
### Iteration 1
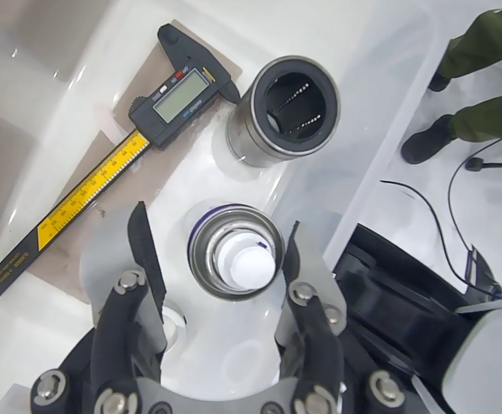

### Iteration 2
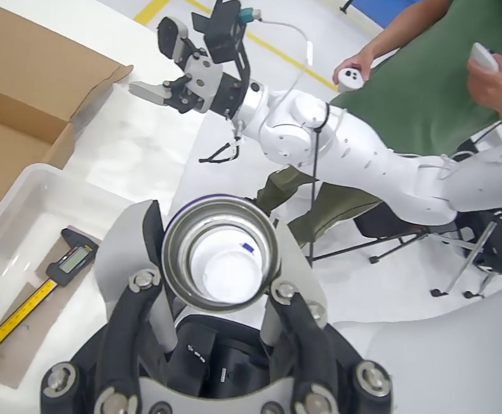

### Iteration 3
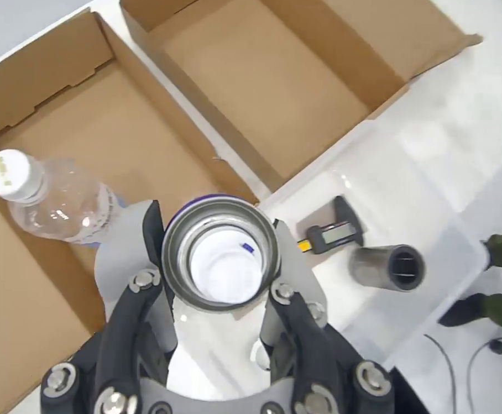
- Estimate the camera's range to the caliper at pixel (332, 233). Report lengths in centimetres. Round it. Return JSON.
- {"result_cm": 35}
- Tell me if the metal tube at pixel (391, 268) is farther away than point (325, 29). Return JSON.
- {"result": false}
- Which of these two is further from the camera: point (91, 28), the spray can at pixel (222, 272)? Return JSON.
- {"result": "point (91, 28)"}
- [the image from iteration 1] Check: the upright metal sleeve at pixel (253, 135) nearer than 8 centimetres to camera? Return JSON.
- {"result": false}
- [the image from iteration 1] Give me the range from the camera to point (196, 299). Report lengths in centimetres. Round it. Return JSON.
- {"result_cm": 21}
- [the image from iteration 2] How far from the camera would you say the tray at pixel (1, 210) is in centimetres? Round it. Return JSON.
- {"result_cm": 26}
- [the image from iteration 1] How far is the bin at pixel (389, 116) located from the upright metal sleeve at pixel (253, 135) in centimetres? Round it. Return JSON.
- {"result_cm": 7}
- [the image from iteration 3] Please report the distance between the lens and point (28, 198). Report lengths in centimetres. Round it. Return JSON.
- {"result_cm": 16}
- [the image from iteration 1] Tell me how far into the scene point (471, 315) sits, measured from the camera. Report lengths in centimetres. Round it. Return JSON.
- {"result_cm": 56}
